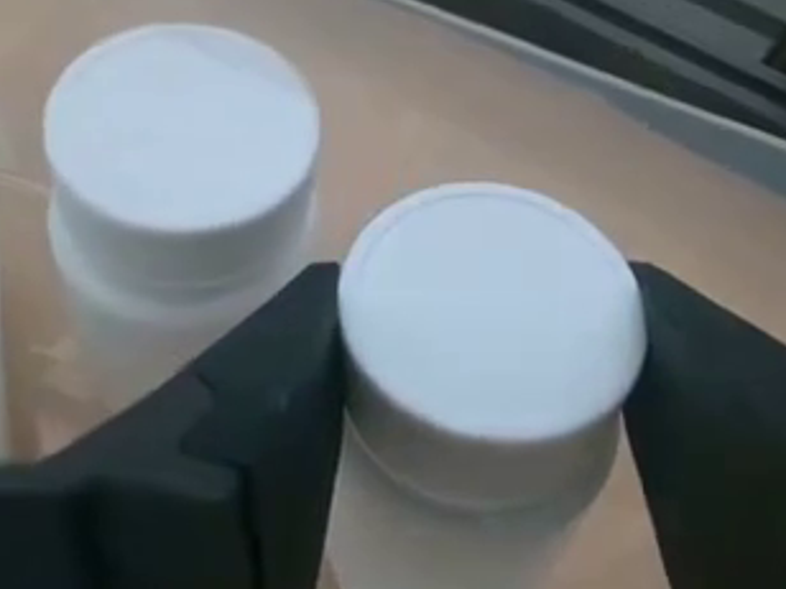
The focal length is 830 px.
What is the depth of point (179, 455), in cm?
6.0
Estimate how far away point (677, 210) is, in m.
0.219
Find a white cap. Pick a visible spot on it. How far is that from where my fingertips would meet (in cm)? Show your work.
Where the fingertips would meet: at (478, 320), depth ≈ 10.9 cm
White cap: at (491, 304), depth ≈ 9.7 cm
Forward = object depth − fingertip depth = 9.7 − 10.9 = -1.2 cm
Right of the fingertips ≈ 0.0 cm
Down from the fingertips ≈ -0.4 cm
Straight-line distance = √(forward² + right² + down²) = √((-1.2)² + 0.0² + (-0.4)²) = 1.3 cm
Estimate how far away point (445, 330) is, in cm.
9.4
